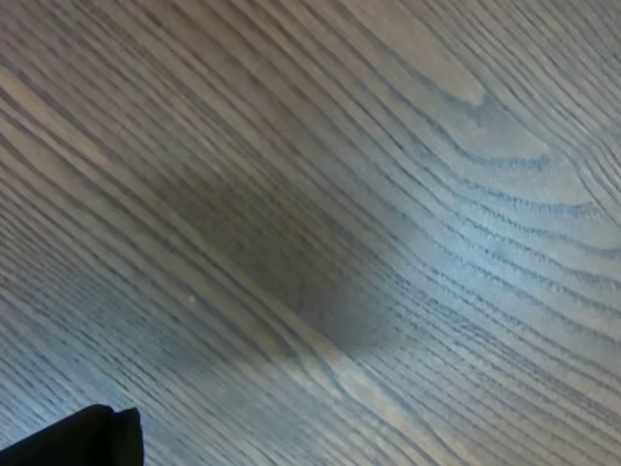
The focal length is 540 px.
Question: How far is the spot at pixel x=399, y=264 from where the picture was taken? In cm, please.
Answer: 23.0 cm.

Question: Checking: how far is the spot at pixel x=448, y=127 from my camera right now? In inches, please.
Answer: 8.8 in.

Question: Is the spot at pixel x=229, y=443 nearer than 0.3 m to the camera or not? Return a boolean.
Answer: True

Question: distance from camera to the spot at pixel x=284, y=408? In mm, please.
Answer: 236 mm.

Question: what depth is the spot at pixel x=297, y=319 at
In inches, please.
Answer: 9.1 in.

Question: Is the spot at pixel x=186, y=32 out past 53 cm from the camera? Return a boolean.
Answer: False

